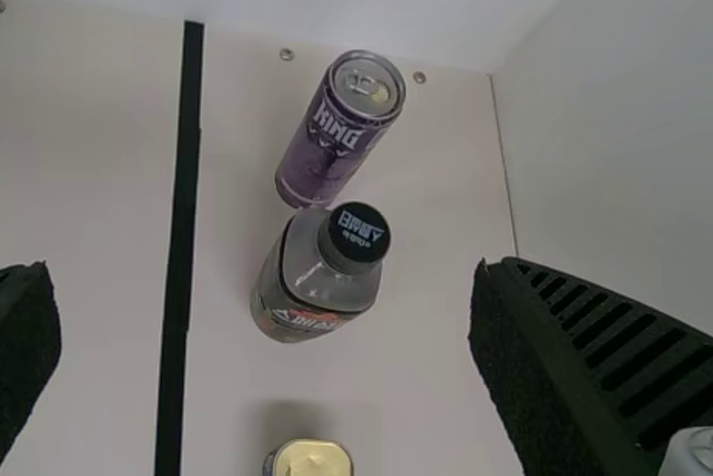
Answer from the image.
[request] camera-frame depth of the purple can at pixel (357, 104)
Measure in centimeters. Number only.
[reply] 39.7
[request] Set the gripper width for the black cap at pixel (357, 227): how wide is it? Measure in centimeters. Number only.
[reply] 3.6
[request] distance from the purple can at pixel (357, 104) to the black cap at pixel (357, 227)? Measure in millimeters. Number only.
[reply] 96
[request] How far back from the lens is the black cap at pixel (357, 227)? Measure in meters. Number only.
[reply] 0.347
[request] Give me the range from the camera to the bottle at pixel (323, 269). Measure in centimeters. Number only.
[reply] 36.0
